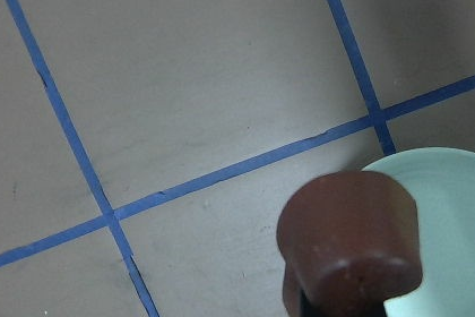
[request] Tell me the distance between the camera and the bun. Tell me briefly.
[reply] About 13.9cm.
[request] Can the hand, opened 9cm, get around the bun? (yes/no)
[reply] yes
